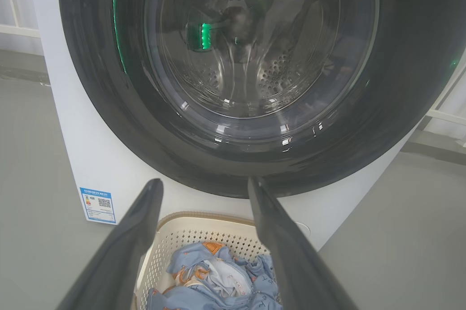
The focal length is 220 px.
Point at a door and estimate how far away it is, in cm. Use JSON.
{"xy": [395, 99], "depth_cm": 27.1}
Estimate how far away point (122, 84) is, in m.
0.302
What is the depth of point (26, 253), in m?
0.457
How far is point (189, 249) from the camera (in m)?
0.452
